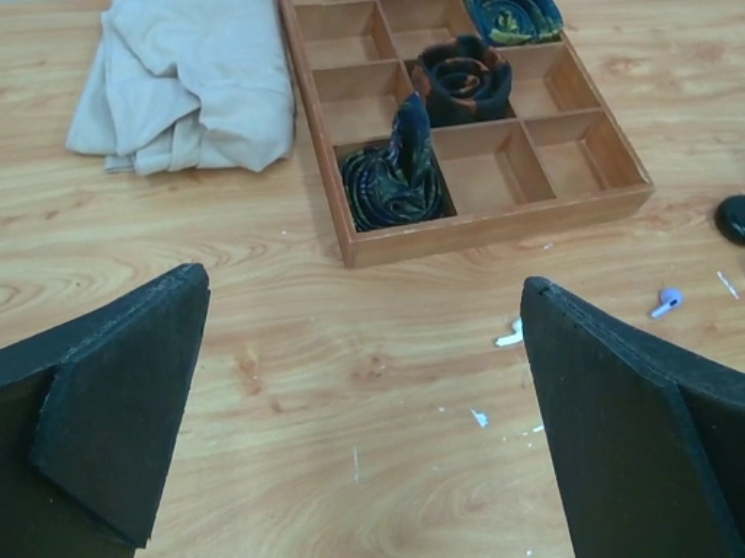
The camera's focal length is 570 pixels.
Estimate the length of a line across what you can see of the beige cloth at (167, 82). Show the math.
Actual size ≈ 17.9 cm
Opposite edges: (86, 85), (289, 79)
Apparent size = √((289 - 86)² + (85 - 79)²) = 203 px
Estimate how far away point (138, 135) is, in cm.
45.2
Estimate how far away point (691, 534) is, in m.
0.072
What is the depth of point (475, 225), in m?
0.438
